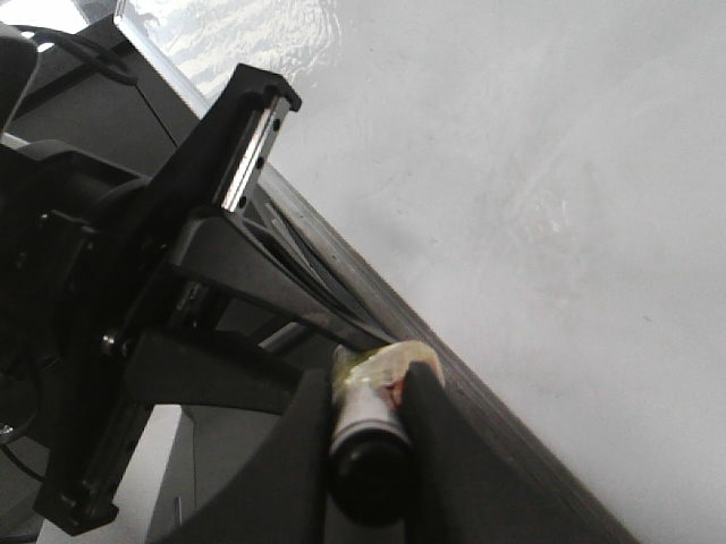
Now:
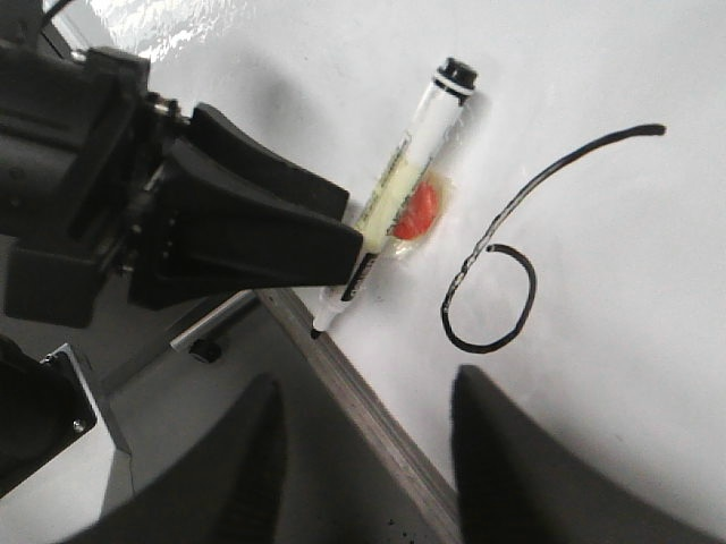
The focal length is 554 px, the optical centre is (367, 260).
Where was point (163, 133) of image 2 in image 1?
moved
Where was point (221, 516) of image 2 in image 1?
on the gripper
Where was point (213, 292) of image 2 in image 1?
moved
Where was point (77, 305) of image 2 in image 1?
moved
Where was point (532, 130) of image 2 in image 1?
[567, 75]
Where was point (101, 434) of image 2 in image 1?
hidden
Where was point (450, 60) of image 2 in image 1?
moved
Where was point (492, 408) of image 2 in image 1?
on the gripper
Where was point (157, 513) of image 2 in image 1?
on the gripper
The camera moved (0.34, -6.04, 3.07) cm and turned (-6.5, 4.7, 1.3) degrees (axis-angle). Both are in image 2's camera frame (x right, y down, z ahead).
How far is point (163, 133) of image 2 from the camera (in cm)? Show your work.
In image 1: it moved, so can't triangulate
Depth ≈ 18.6 cm
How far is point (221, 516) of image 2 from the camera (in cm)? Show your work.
In image 1: it moves with the camera, so can't triangulate
Depth ≈ 6.7 cm
